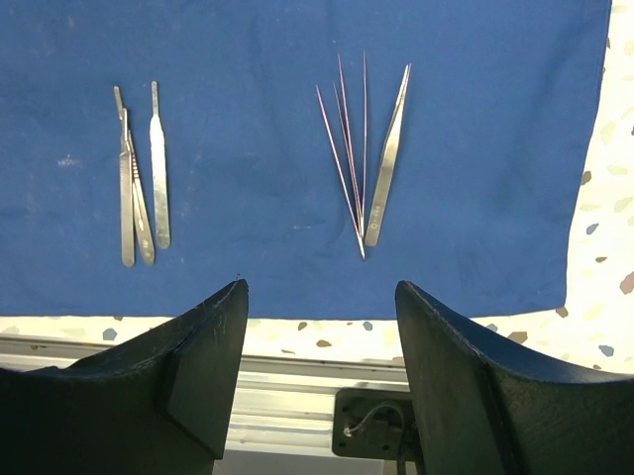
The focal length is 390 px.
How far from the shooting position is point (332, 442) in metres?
0.358

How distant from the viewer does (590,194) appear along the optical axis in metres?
0.289

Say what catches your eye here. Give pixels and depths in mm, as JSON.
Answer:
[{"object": "tweezers", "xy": [388, 158], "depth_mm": 284}]

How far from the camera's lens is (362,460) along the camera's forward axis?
36.5cm

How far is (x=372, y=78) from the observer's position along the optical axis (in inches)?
10.60

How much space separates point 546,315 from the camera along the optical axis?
0.320m

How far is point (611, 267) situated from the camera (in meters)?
0.306

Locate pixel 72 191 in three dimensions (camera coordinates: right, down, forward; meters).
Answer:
(-0.197, -0.041, 0.301)

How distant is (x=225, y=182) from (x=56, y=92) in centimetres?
13.5

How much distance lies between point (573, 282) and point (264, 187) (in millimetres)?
257

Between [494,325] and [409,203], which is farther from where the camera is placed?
[494,325]

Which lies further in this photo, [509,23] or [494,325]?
[494,325]

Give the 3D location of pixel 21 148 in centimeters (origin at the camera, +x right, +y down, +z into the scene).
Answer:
(-23.1, -7.2, 29.2)

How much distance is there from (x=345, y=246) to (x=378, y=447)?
19.7cm

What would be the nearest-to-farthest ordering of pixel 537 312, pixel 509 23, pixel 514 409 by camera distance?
pixel 514 409 → pixel 509 23 → pixel 537 312

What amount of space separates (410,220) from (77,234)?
0.266 meters

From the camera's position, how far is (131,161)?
29.1 centimetres

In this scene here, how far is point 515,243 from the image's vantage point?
0.985ft
